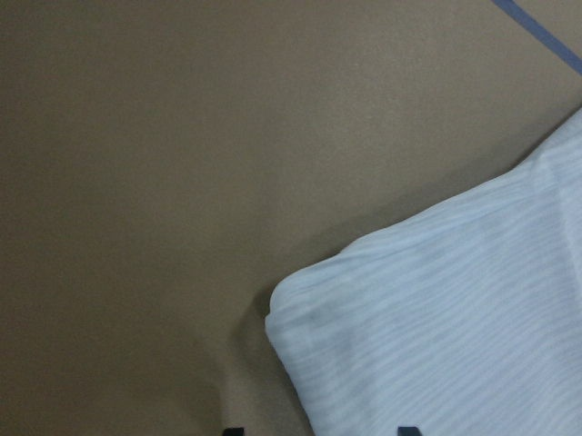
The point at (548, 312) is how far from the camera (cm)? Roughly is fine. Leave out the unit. 22
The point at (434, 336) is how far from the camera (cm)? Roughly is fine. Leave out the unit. 19
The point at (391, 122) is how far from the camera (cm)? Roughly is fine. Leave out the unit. 20
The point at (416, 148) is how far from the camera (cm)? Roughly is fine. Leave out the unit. 20
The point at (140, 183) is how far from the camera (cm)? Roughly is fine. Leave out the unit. 16
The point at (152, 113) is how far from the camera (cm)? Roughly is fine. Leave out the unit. 16
